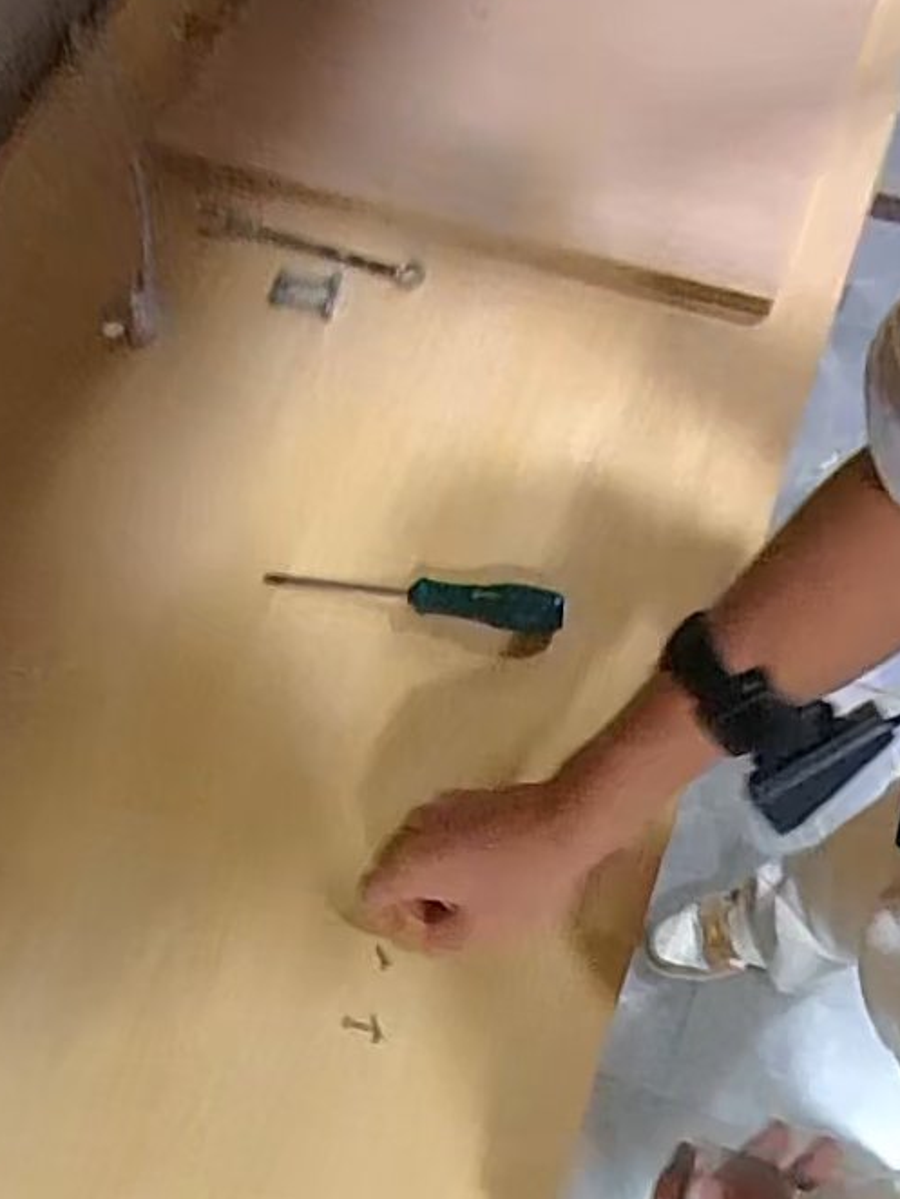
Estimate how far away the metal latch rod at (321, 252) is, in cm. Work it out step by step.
Opposite edges: (200, 215), (423, 276)
Actual span ≈ 17.2 cm
Apparent span = √((423 - 200)² + (276 - 215)²) = 231 px
Focal length ≈ 1040 px
Depth = focal length × actual span / apparent span = 1040 × 17.2 / 231 = 77.4 cm
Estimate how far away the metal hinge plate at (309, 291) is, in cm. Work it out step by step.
Opposite edges: (272, 282), (338, 299)
Actual span ≈ 5.0 cm
Apparent span = √((338 - 272)² + (299 - 282)²) = 68 px
Depth = focal length × actual span / apparent span = 1040 × 5.0 / 68 = 76.5 cm
